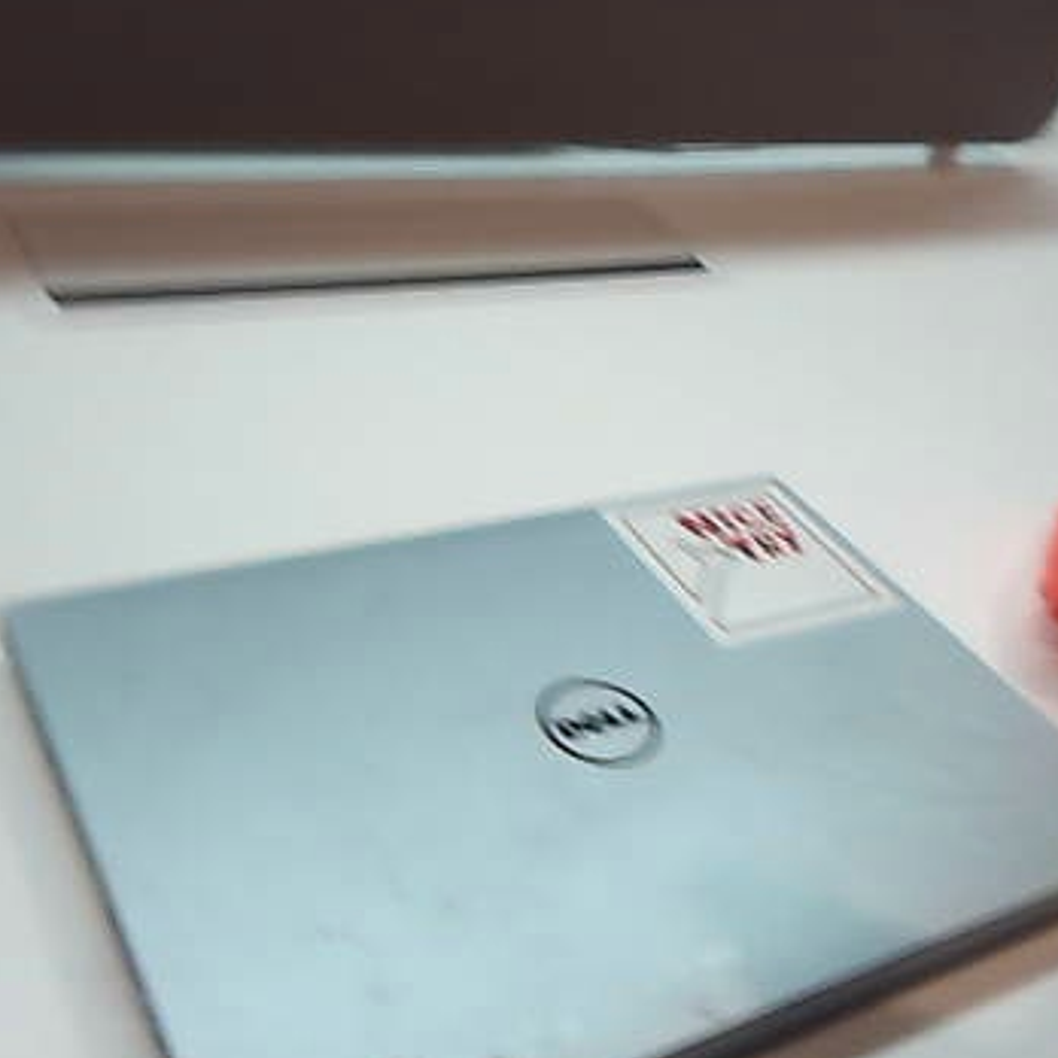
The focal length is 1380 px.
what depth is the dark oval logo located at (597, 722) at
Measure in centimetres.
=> 45.8
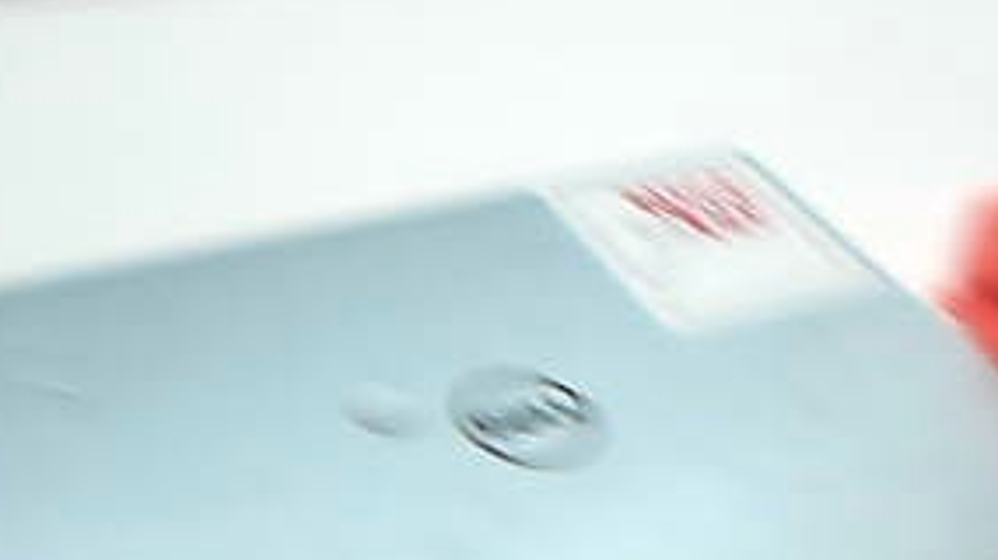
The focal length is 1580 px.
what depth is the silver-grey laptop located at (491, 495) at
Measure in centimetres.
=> 44.0
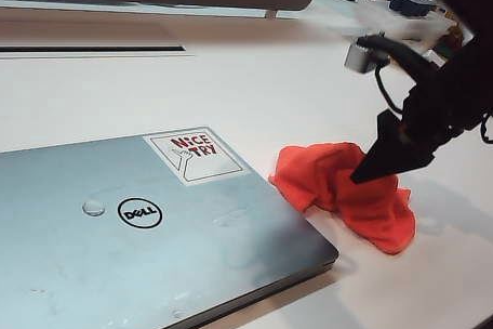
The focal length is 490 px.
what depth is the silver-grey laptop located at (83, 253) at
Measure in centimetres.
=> 38.8
